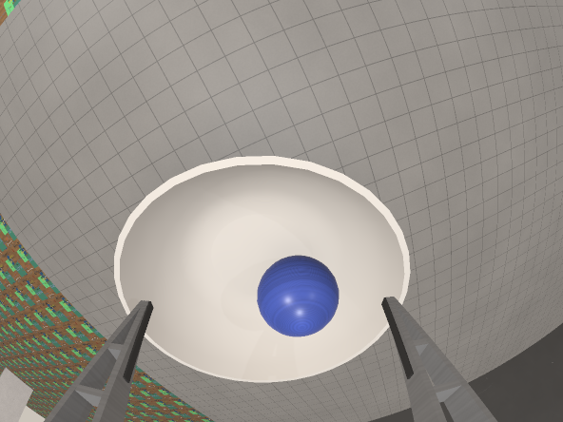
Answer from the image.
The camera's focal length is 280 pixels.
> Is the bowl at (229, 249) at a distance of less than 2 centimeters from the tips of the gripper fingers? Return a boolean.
false
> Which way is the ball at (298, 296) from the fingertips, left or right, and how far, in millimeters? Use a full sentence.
Taken left-right from the claw, the ball at (298, 296) is located 14 millimeters to the right.
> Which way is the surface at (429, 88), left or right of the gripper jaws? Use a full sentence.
For alignment with the surface at (429, 88), the direction of travel is right.
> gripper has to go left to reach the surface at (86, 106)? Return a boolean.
true
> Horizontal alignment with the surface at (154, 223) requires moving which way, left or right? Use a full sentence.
Horizontally, the surface at (154, 223) is offset from the gripper to the left.
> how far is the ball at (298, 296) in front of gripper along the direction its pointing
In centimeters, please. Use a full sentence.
Along where the gripper points, the separation between its tips and the ball at (298, 296) is 1.0 centimeters.
